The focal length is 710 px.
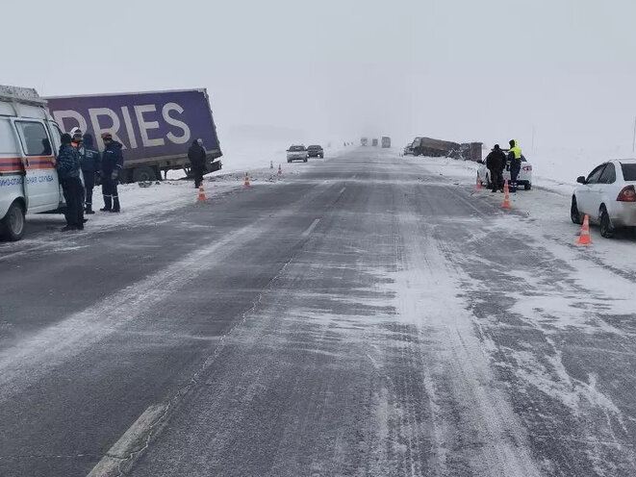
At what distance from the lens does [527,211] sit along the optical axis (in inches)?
725

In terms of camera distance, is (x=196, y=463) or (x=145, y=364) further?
(x=145, y=364)

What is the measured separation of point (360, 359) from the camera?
5902 millimetres

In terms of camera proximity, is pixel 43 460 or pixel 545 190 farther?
pixel 545 190

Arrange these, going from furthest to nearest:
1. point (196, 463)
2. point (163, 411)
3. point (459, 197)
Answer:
point (459, 197), point (163, 411), point (196, 463)

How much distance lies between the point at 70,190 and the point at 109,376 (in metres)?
9.18

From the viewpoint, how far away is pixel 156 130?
2774 cm

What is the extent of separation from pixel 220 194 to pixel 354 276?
47.0ft

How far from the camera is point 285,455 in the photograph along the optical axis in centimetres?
411

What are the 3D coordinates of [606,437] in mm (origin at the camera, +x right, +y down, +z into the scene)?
(1809, 1245, 4374)

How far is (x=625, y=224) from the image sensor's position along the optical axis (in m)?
12.6

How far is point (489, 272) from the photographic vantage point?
9878 millimetres

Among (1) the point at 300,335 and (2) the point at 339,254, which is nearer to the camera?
(1) the point at 300,335

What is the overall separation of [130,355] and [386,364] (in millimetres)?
2144

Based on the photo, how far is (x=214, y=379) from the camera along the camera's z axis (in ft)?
17.7

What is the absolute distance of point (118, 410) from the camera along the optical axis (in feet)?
15.7

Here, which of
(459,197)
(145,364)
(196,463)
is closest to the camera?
(196,463)

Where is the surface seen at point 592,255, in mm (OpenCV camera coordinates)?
(4465, 274, 11373)

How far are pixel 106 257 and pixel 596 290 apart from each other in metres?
7.11

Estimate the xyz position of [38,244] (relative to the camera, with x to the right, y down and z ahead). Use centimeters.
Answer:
(-478, 11, 1227)

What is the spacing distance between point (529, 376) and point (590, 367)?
2.02 feet

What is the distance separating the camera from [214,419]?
4616 mm

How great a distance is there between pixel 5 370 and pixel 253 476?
108 inches
